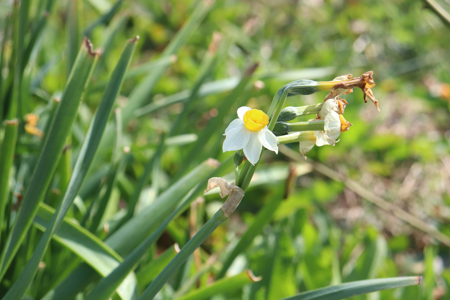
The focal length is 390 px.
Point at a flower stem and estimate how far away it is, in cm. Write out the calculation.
Location: (298, 126)
Edge pixels: (273, 128), (324, 124)
Size in pixels = √((324 - 273)² + (128 - 124)²) = 51 px
Physical size ≈ 3.2 cm
Distance = focal length · physical size / size in pixels = 390 · 3.2 / 51 = 24.5 cm
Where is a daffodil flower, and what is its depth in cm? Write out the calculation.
Location: (250, 134)
Edge pixels: (237, 109), (276, 153)
Size in pixels = √((276 - 237)² + (153 - 109)²) = 59 px
Physical size ≈ 3.5 cm
Distance = focal length · physical size / size in pixels = 390 · 3.5 / 59 = 23.1 cm
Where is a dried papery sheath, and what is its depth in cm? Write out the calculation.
Location: (226, 191)
Edge pixels: (213, 177), (236, 207)
Size in pixels = √((236 - 213)² + (207 - 177)²) = 38 px
Physical size ≈ 2.3 cm
Distance = focal length · physical size / size in pixels = 390 · 2.3 / 38 = 23.6 cm
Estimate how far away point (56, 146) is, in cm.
32.6
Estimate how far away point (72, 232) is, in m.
0.355
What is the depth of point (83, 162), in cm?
32.6
